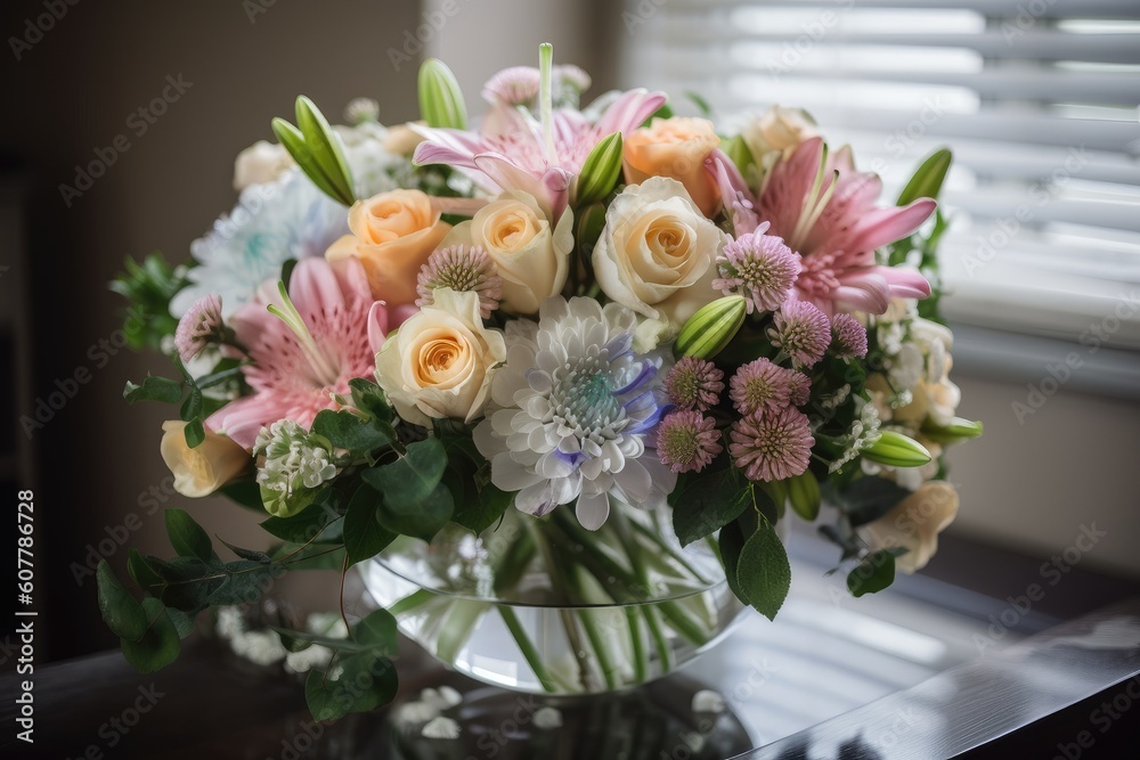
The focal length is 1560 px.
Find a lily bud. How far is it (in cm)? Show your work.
Position in the image: (317, 150)
Endpoints: (296, 99), (350, 205)
Size in pixels = √((350 - 296)² + (205 - 99)²) = 119 px
Physical size ≈ 5.8 cm
Depth = focal length × physical size / size in pixels = 1560 × 5.8 / 119 = 76.0 cm
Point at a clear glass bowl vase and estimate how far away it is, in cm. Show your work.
Position in the image: (559, 598)
Endpoints: (367, 588), (740, 605)
Size in pixels = √((740 - 367)² + (605 - 588)²) = 373 px
Physical size ≈ 19.3 cm
Depth = focal length × physical size / size in pixels = 1560 × 19.3 / 373 = 80.7 cm
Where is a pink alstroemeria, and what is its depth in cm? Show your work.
Position in the image: (529, 146)
Endpoints: (415, 162), (659, 107)
Size in pixels = √((659 - 415)² + (162 - 107)²) = 250 px
Physical size ≈ 11.9 cm
Depth = focal length × physical size / size in pixels = 1560 × 11.9 / 250 = 74.3 cm
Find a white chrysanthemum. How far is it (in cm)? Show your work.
Position in the image: (575, 413)
Endpoints: (566, 301), (584, 526)
Size in pixels = √((584 - 566)² + (526 - 301)²) = 226 px
Physical size ≈ 9.9 cm
Depth = focal length × physical size / size in pixels = 1560 × 9.9 / 226 = 68.3 cm
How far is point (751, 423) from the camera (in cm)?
68.3
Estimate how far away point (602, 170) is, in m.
0.71
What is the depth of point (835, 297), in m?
0.72
